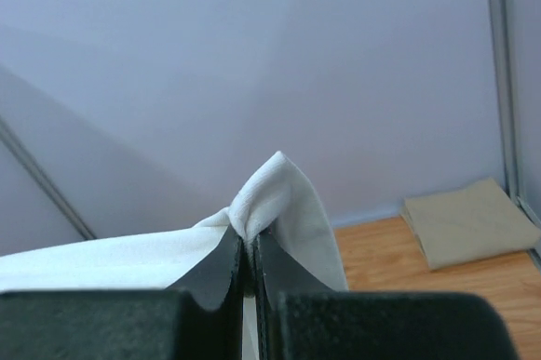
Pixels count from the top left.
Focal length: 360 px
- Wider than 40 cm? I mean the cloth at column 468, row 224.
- No.
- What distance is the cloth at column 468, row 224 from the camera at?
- About 30 in.
